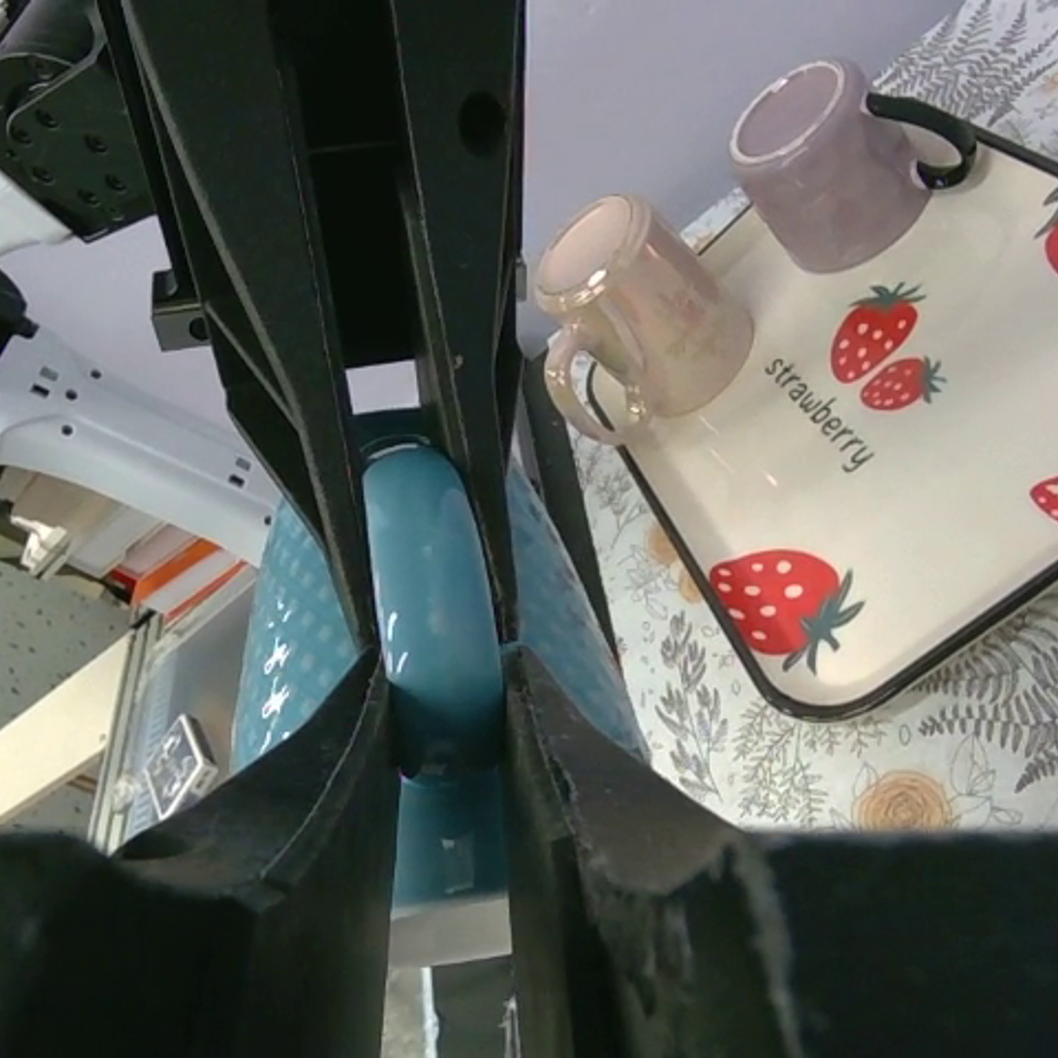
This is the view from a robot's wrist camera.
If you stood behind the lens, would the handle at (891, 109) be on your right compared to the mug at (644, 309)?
yes

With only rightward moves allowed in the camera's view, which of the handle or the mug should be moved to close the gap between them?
the mug

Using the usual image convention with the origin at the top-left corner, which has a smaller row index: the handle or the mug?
the handle

